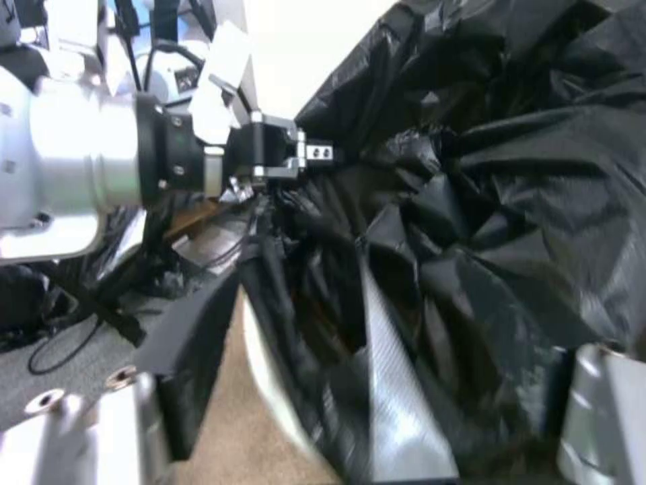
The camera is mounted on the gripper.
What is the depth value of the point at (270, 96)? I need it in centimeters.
I'd estimate 77.6 cm.
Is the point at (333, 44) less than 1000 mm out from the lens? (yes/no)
Yes.
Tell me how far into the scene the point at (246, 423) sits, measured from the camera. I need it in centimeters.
60.1 cm from the camera.
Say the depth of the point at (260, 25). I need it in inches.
About 27.9 in.
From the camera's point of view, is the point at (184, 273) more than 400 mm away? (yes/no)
Yes.
